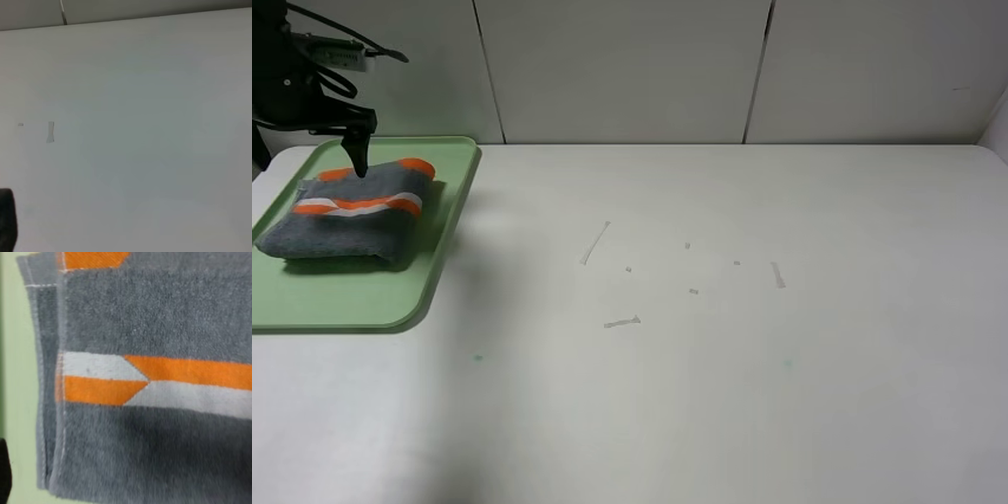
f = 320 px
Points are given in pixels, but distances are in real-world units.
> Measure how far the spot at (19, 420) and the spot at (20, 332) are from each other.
Straight line: 7.1 centimetres.
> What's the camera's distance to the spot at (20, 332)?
Roughly 23.9 centimetres.
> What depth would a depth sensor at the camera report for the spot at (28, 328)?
The spot at (28, 328) sits about 23.7 centimetres away.
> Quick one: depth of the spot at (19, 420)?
Somewhere near 25.9 centimetres.
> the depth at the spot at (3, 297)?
Estimated at 23.5 centimetres.
